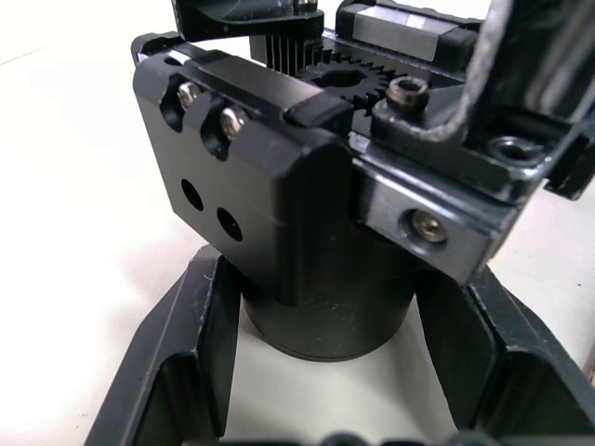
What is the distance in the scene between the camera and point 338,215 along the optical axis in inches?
2.20

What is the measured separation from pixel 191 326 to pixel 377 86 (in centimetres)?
5.1

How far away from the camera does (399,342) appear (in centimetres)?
9.4

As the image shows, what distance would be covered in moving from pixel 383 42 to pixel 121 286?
0.301 feet

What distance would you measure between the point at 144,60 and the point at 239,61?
0.018m

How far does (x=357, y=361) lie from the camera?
90 millimetres

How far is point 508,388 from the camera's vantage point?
0.061 metres

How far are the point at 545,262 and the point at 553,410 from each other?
67mm

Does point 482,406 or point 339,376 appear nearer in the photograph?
point 482,406

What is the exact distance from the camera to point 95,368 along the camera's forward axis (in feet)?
0.293

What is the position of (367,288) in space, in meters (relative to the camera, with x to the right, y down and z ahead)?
(0.013, 0.013, 0.069)

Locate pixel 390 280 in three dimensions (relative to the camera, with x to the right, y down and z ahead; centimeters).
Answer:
(1.8, 1.2, 7.0)

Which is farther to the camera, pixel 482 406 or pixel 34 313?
pixel 34 313

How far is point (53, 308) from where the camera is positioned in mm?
100

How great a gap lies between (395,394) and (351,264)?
0.143ft

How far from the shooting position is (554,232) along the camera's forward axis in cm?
11.9

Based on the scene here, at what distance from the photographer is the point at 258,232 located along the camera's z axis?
56mm

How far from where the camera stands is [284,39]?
7.1cm

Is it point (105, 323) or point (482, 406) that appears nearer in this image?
point (482, 406)

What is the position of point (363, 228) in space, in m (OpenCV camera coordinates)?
(0.011, 0.002, 0.058)

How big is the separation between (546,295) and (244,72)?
0.333ft
